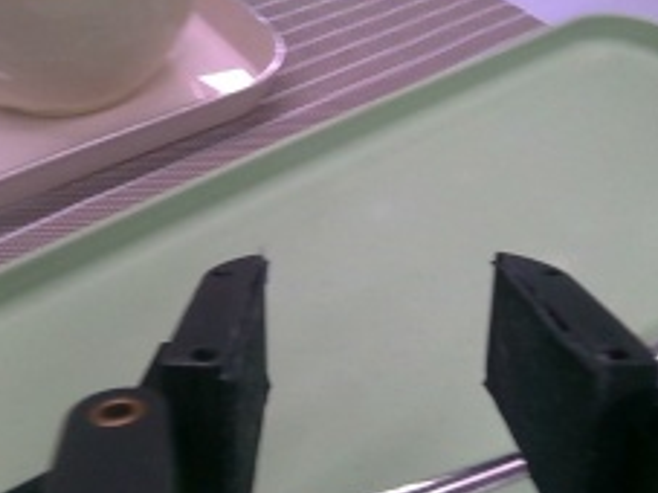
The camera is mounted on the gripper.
The surface at (531, 352) to the surface at (131, 198), how far, in centimetres? Just the number.
16.4
The surface at (476, 146) to the surface at (279, 297), how far, in centimetres? Just the number.
10.3
The surface at (569, 143) to the surface at (268, 230), how far, in centimetres? Just the number.
12.5
Camera-to-surface at (476, 146) range, in centimetres? Just the number.
24.2
Along the viewing direction, how far away is the surface at (131, 198), in centimetres? Just the number.
21.5
Depth to the surface at (268, 230), please. Answer in centimetres. Just the number.
20.6
Depth reading at the surface at (279, 297), in centimetres? Just the number.
18.9
Please compare the surface at (531, 352) and the surface at (569, 143) and say which is nearer to the camera.
surface at (531, 352)
